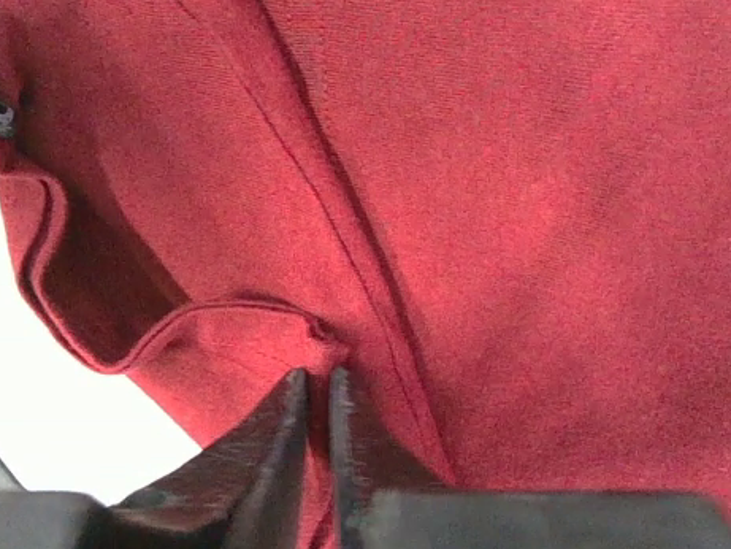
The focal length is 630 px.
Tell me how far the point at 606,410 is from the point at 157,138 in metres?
0.126

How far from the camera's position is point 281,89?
137 millimetres

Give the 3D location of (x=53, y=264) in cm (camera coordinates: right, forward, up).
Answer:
(-8.1, 15.8, 0.3)

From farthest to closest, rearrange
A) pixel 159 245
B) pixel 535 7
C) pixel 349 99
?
pixel 159 245
pixel 349 99
pixel 535 7

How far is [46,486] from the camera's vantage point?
0.295 m

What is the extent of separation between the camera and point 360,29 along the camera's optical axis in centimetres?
13.0

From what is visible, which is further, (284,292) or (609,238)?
(284,292)

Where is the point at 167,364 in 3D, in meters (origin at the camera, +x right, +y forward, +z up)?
(-0.054, 0.167, -0.024)

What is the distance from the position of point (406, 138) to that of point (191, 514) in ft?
0.314

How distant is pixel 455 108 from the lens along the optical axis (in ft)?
0.431

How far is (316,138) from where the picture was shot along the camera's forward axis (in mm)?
142

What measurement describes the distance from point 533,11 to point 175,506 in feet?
0.337

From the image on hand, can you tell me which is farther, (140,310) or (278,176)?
(140,310)

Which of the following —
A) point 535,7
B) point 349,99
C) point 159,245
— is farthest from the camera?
point 159,245

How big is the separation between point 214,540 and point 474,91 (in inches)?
3.91

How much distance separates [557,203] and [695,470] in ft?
0.233

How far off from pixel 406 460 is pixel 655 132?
77 millimetres

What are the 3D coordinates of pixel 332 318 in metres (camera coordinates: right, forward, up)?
(-0.008, 0.151, -0.011)

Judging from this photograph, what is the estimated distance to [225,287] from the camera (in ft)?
0.536

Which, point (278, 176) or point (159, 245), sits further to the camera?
point (159, 245)

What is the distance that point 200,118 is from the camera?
14.4cm

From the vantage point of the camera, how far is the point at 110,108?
0.507 feet

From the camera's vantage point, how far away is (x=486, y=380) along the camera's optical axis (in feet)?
0.514
